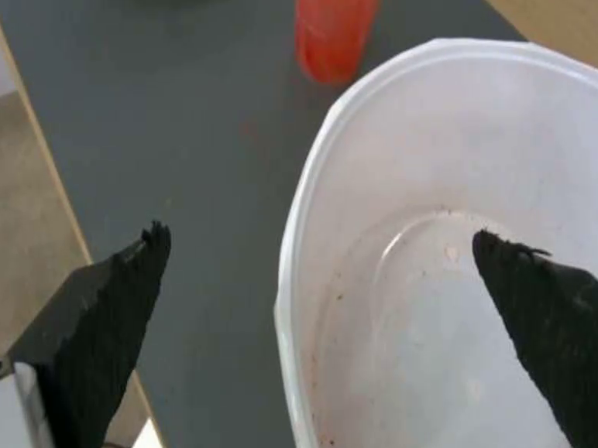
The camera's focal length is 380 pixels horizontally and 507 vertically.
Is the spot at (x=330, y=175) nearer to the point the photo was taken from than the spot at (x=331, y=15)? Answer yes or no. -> yes
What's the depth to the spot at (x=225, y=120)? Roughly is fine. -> 29 cm
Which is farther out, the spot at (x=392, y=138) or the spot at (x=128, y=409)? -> the spot at (x=128, y=409)
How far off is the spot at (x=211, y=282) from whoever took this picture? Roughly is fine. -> 24 cm
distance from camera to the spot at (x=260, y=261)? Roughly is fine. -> 25 cm
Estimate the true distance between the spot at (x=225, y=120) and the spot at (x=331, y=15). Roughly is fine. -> 10 cm
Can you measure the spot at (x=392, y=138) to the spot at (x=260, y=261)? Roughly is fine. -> 10 cm
